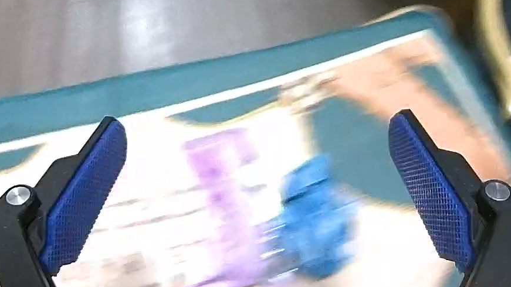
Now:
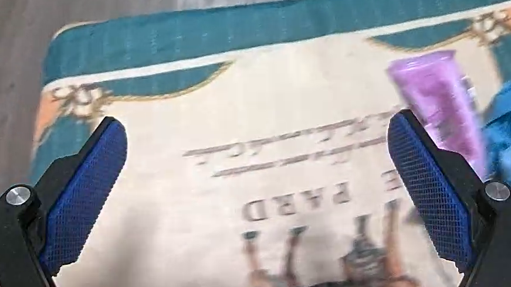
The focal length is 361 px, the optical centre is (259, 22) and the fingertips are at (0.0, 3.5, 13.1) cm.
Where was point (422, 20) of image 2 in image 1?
[225, 92]
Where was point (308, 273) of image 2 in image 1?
out of view
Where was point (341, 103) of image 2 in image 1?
[135, 182]
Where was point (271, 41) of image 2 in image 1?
[74, 123]
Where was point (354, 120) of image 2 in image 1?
[147, 198]
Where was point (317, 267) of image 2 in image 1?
out of view
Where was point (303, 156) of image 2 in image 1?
[103, 228]
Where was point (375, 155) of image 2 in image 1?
[164, 230]
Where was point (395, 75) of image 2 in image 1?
[187, 154]
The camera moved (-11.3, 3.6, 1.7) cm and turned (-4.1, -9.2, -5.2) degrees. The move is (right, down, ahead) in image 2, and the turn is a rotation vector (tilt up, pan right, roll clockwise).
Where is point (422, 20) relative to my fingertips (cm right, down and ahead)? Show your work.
In image 1: (225, 92)
Lens distortion: too large to triangulate
Depth by eye: about 26.3 cm
Right of the camera: about 12.7 cm
Down from the camera: about -0.1 cm
From the fingertips = (right, down, depth) - fingertips = (12.7, -0.1, 26.3) - (0.0, 3.5, 13.1) = (12.7, -3.6, 13.2) cm
Between the fingers? no
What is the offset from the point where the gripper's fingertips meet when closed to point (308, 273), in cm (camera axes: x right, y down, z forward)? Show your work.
In image 1: out of view, so can't triangulate
Depth by eye: about 16.3 cm
Right of the camera: about 2.7 cm
Down from the camera: about 13.9 cm
From the fingertips = (right, down, depth) - fingertips = (2.7, 13.9, 16.3) - (0.0, 3.5, 13.1) = (2.7, 10.4, 3.2) cm
Between the fingers? no
